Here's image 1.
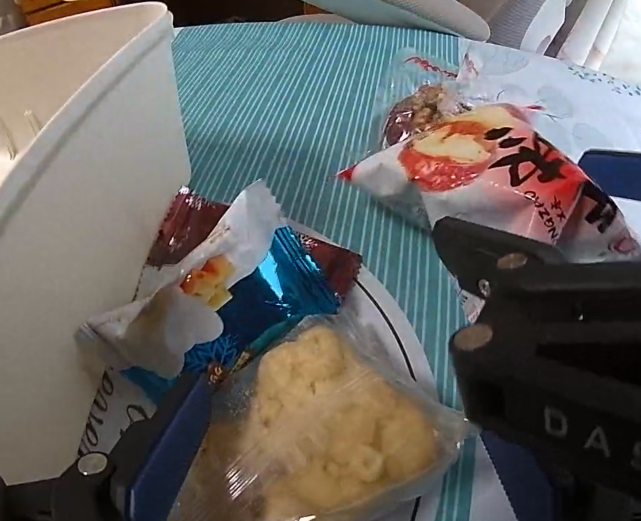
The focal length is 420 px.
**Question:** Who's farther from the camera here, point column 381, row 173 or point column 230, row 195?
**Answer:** point column 230, row 195

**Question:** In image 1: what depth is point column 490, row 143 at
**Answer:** approx. 122 millimetres

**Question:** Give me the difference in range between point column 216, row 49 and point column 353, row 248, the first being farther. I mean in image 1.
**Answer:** approx. 108 millimetres

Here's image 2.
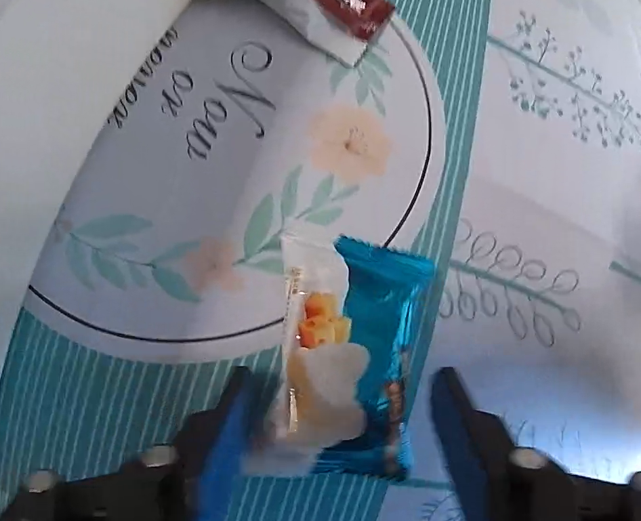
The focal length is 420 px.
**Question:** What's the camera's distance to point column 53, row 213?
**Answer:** approx. 114 millimetres

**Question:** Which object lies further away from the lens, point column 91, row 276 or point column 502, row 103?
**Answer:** point column 502, row 103

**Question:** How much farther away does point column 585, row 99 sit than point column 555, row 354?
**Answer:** approx. 39 millimetres

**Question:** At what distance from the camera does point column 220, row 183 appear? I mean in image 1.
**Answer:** approx. 197 millimetres

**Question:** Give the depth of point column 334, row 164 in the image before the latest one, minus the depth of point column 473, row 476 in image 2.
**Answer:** 126 millimetres

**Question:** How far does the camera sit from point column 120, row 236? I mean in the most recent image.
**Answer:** approx. 130 millimetres

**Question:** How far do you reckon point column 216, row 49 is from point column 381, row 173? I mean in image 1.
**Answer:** approx. 213 millimetres

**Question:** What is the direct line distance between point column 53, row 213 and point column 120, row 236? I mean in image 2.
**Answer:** approx. 25 millimetres

